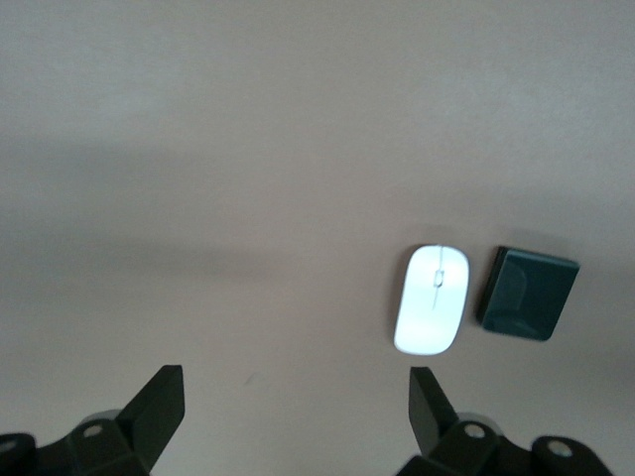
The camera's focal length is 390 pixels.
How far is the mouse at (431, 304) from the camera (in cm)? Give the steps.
Actual size ≈ 10.8 cm
Edges: (422, 354), (443, 246)
Size in pixels = √((443 - 422)² + (354 - 246)²) = 110 px
Distance from the camera = focal length · actual size / size in pixels = 390 · 10.8 / 110 = 38.3 cm
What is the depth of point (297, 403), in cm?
40.9
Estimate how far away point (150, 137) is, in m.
0.335
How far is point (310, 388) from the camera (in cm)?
40.4
